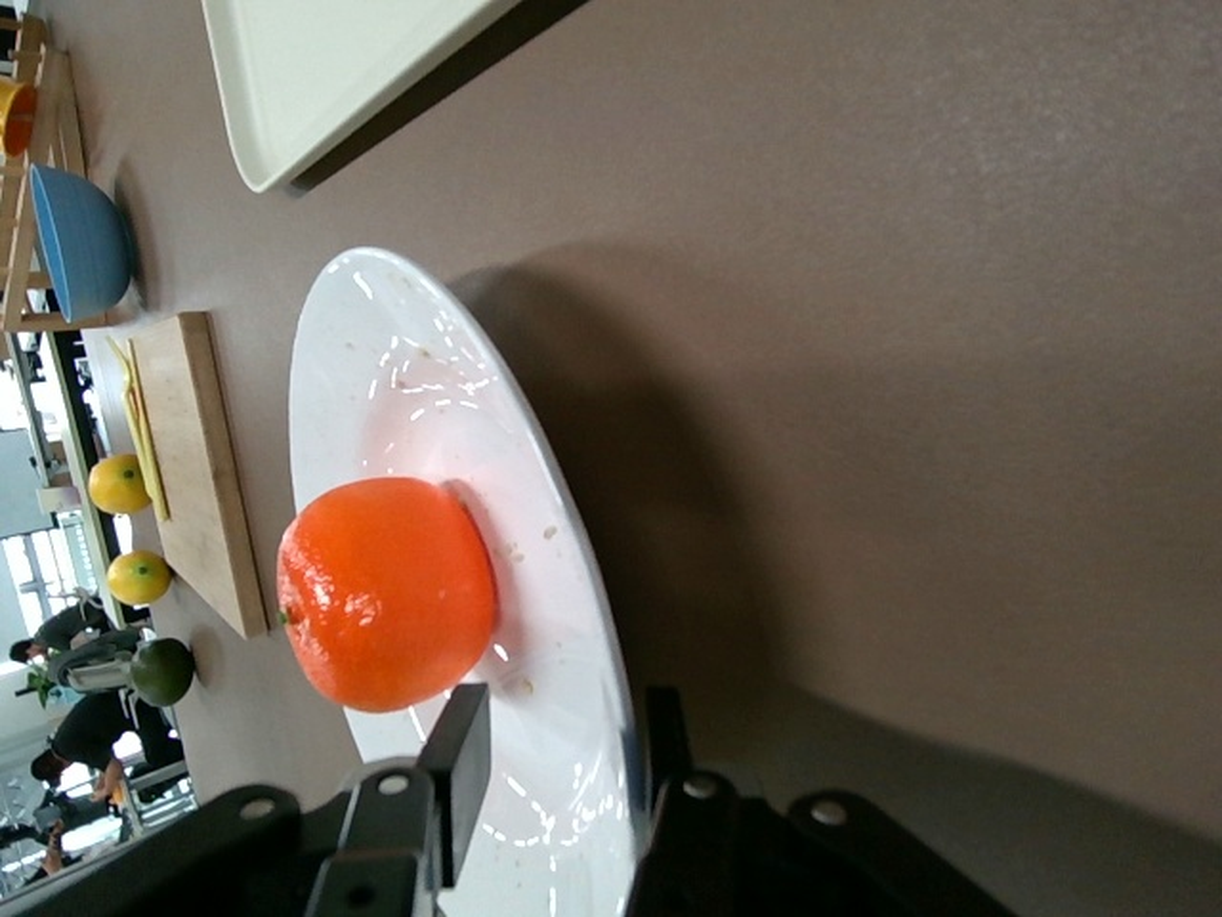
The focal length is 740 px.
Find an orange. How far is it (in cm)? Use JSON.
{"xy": [384, 572], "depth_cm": 18.7}
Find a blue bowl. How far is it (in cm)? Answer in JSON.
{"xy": [83, 228], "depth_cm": 60.8}
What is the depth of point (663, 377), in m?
0.17
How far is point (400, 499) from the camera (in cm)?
20.0
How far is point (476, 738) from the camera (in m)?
0.14
